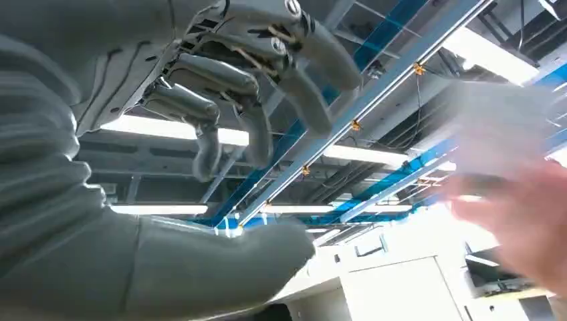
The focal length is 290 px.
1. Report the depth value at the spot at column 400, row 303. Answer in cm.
43.8 cm
